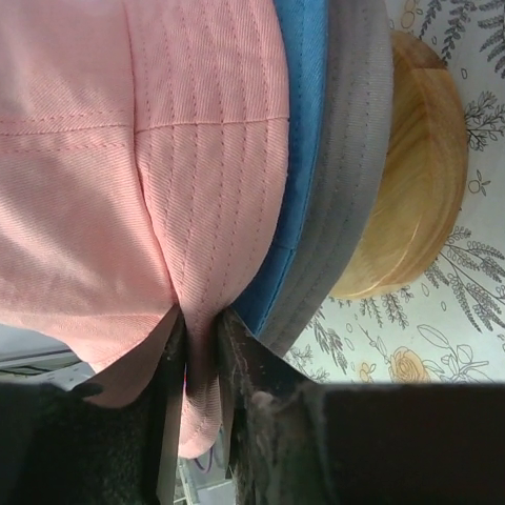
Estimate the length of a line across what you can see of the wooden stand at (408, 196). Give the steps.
Actual span: about 11.3 cm
Edge pixels: (386, 291), (440, 60)
Apparent span = sqrt((440 - 386)^2 + (291 - 60)^2) = 237 px
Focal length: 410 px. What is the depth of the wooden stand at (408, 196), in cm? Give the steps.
Depth = focal length * actual span / apparent span = 410 * 11.3 / 237 = 19.5 cm
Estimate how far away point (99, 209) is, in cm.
12.2
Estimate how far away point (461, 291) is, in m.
0.191
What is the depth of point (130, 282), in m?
0.128
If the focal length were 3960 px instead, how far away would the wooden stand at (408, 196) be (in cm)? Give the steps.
Depth = focal length * actual span / apparent span = 3960 * 11.3 / 237 = 188.8 cm
